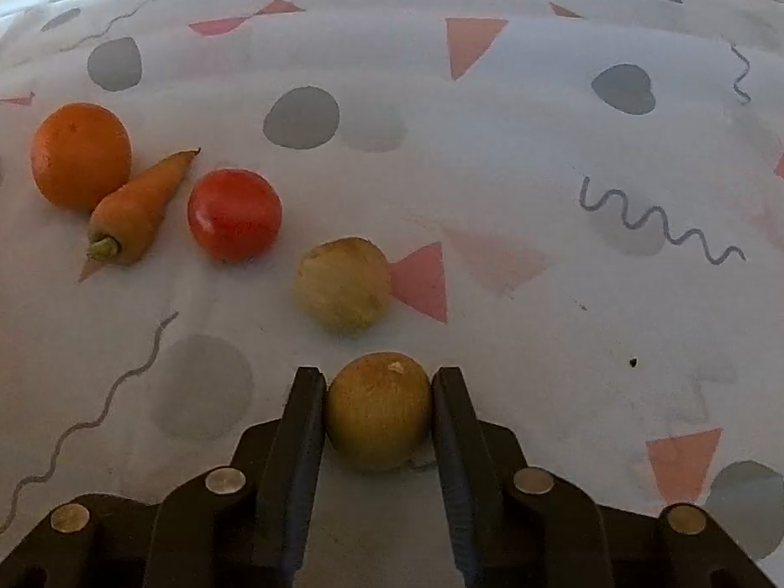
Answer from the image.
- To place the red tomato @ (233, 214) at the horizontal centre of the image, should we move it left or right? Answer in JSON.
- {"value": "right"}
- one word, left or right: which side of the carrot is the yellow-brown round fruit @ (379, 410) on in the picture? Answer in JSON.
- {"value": "right"}
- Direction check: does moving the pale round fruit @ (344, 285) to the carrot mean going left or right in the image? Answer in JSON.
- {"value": "left"}
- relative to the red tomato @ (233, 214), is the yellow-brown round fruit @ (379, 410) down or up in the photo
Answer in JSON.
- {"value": "down"}
